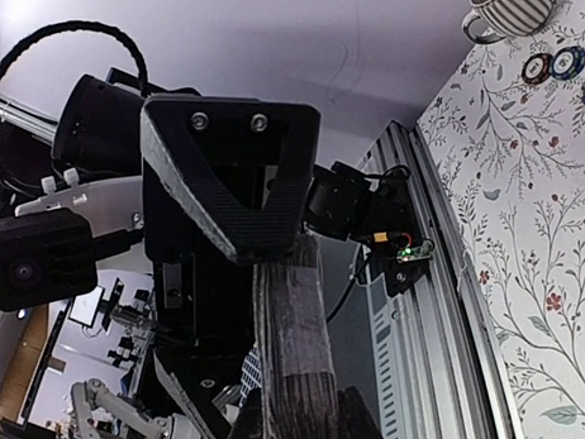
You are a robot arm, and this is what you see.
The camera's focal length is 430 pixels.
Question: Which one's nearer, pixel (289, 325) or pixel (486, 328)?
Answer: pixel (289, 325)

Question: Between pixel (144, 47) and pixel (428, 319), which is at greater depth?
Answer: pixel (144, 47)

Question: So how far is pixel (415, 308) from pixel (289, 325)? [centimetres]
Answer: 42.0 cm

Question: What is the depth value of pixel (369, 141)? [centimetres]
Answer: 74.0 cm

